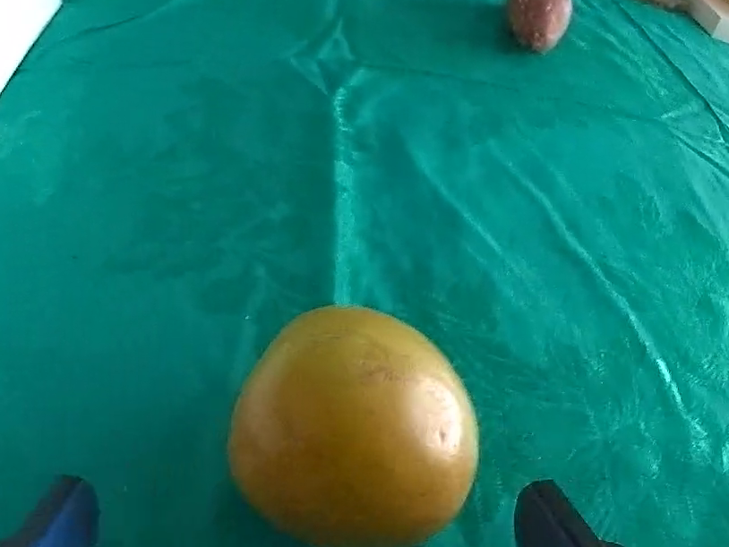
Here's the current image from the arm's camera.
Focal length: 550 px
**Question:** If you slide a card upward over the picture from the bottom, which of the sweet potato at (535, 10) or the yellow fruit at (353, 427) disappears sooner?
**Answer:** the yellow fruit

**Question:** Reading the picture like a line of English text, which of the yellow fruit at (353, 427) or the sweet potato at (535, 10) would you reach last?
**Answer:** the sweet potato

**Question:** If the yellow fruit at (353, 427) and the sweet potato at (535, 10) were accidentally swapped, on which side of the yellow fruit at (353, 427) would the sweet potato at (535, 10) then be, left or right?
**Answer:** left

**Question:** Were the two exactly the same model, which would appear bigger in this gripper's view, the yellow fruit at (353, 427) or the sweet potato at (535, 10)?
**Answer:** the yellow fruit

